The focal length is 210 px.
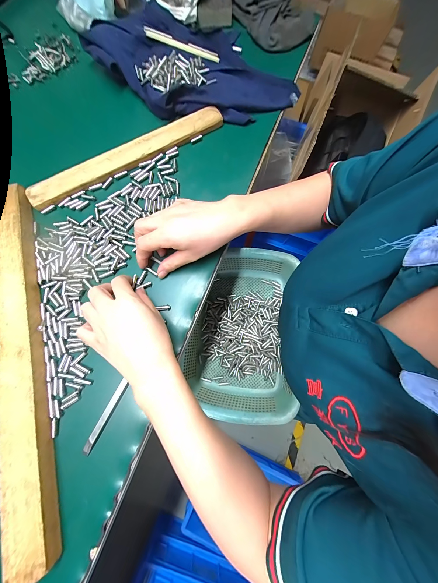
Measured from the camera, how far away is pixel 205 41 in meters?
0.364

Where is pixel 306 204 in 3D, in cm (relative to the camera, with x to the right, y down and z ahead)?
(12.0, -11.9, 29.2)

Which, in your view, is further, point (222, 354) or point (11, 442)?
point (222, 354)

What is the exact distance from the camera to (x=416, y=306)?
0.530ft

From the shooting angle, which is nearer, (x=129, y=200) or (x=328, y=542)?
(x=328, y=542)

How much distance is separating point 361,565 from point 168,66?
63.4 cm

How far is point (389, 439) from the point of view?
0.501 feet

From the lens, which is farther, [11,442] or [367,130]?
[367,130]

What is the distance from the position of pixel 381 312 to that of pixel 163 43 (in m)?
0.524

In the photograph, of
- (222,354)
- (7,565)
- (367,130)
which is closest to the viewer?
(7,565)

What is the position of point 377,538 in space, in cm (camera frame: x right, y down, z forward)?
(11.1, 17.2, 14.8)

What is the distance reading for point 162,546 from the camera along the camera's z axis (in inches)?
27.93

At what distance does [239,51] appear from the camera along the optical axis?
0.392 metres

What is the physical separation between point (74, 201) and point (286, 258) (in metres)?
0.357

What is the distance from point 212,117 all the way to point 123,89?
0.612 feet

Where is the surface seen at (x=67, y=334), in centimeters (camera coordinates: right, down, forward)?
(-19.5, 5.5, 27.3)

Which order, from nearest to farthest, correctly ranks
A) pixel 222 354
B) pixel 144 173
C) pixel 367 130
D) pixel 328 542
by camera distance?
pixel 328 542
pixel 144 173
pixel 222 354
pixel 367 130

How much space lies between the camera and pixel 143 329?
21.9 centimetres

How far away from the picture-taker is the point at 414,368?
13.8 centimetres

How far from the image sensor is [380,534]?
0.149 metres

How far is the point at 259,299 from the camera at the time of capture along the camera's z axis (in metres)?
0.453

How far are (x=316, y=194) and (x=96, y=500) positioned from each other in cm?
46.2

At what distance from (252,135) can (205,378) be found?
1.518 ft
